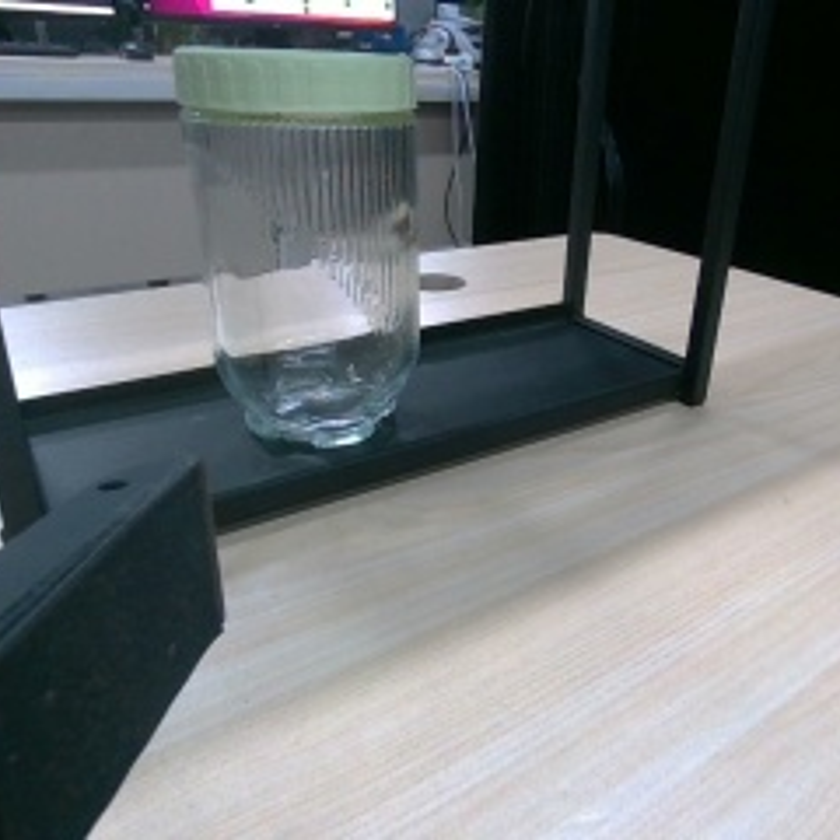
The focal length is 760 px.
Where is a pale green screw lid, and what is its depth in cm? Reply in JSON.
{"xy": [316, 82], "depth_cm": 22.7}
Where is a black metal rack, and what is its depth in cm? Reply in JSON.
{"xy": [523, 376], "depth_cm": 37.4}
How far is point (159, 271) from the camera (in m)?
1.61
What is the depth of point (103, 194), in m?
1.49
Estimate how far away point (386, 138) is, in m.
0.25
